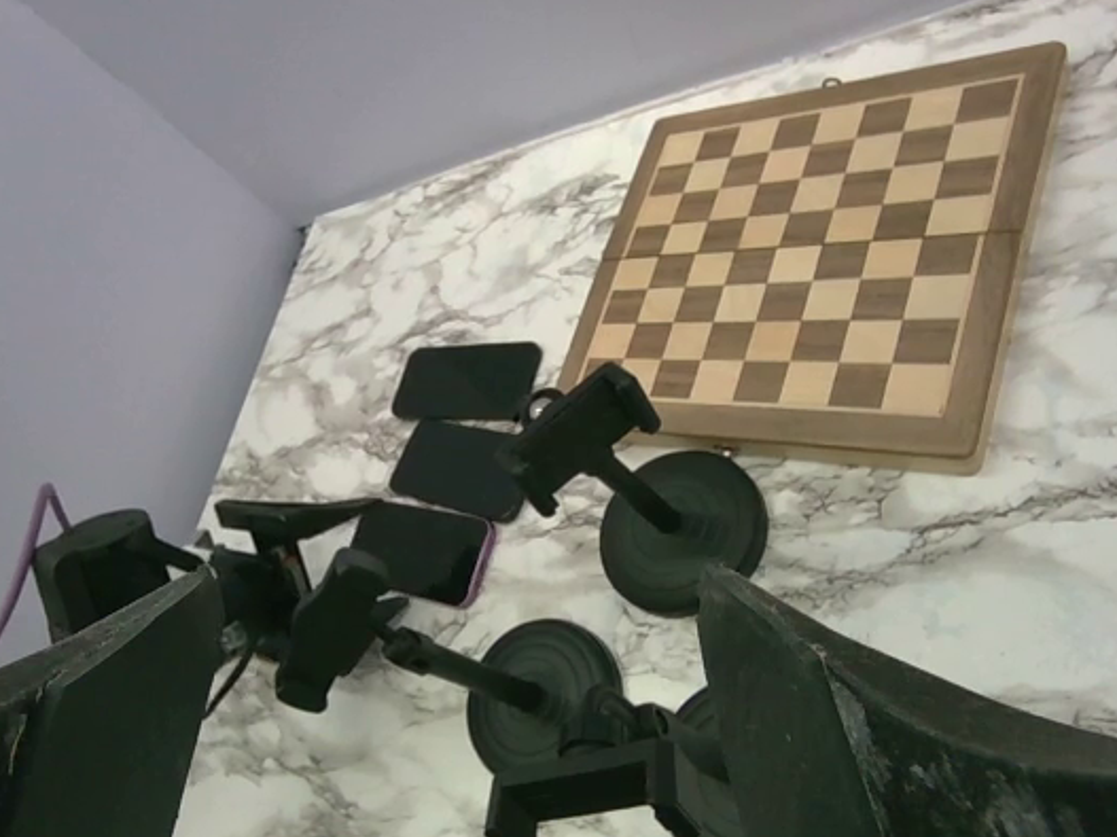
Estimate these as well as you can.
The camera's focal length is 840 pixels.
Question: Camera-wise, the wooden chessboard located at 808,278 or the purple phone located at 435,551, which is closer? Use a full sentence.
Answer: Comparing the wooden chessboard located at 808,278 and the purple phone located at 435,551, the smaller distance from the camera belongs to the wooden chessboard.

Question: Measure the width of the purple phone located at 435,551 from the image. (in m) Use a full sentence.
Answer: The physical width of the purple phone located at 435,551 comes out to 0.071 m.

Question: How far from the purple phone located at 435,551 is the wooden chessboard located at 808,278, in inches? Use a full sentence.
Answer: The wooden chessboard located at 808,278 and the purple phone located at 435,551 sit about 13.2 in from each other.

